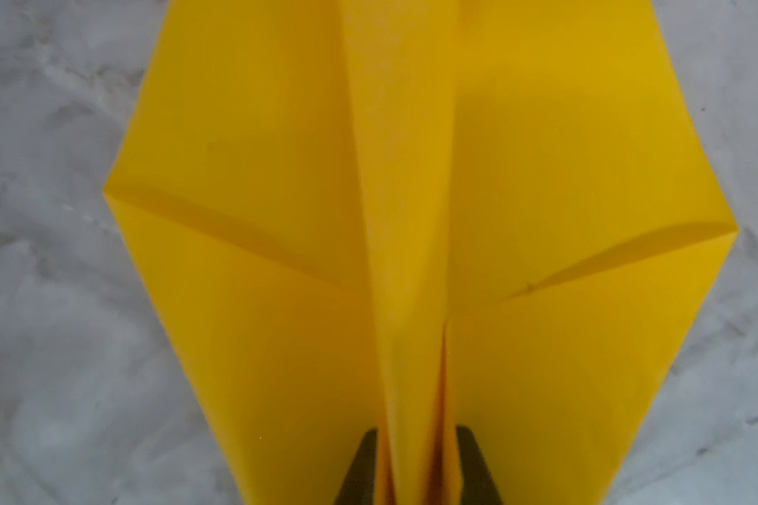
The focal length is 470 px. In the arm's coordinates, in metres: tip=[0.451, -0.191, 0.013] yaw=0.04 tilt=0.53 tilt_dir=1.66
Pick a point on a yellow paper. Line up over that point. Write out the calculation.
Yellow paper: pixel (418, 202)
Spot straight below the gripper: (416, 464)
Gap right in the image ≈ 0.000 m
Gap up in the image ≈ 0.049 m
Image right, in the arm's axes = (cos(yaw), sin(yaw)) = (cos(0.04), sin(0.04)) = (0.999, 0.040)
Image up, in the arm's axes = (-sin(yaw), cos(yaw)) = (-0.040, 0.999)
Move = gap right * image right + gap up * image up = 0.000 * (0.999, 0.040) + 0.049 * (-0.040, 0.999) = (-0.002, 0.049) m
Goal = tip + move = (0.451, -0.191) + (-0.002, 0.049) = (0.449, -0.142) m
Distance to move = sqrt((-0.002)^2 + 0.049^2) = 0.049 m
Already lined up (within 0.02 m)? 0.049 >= 0.02, so no
